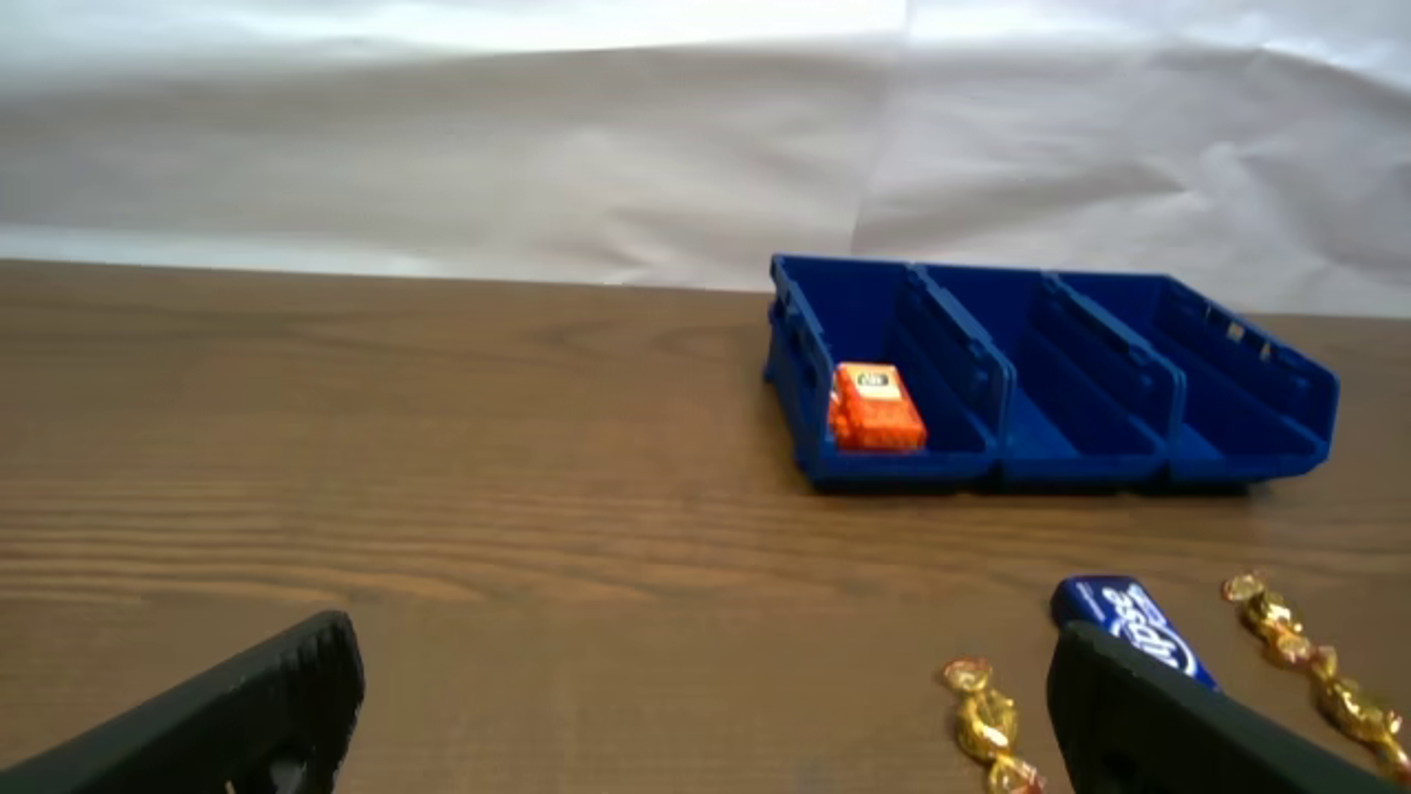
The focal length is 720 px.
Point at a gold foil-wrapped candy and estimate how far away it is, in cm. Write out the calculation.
Position in the image: (986, 713)
Edges: (957, 741), (1017, 719)
Apparent size = √((1017 − 957)² + (741 − 719)²) = 64 px
True size ≈ 2.5 cm
Depth = focal length × true size ÷ apparent size = 720 × 2.5 ÷ 64 = 28.1 cm
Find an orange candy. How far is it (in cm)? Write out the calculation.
Position in the image: (874, 420)
Edges: (830, 405), (913, 405)
Apparent size = 913 − 830 = 83 px
True size ≈ 4.6 cm
Depth = focal length × true size ÷ apparent size = 720 × 4.6 ÷ 83 = 39.9 cm
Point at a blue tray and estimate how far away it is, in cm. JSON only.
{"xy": [1085, 382], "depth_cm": 44.4}
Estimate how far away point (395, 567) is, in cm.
32.8
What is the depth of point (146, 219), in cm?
56.5
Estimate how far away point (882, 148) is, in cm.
56.4
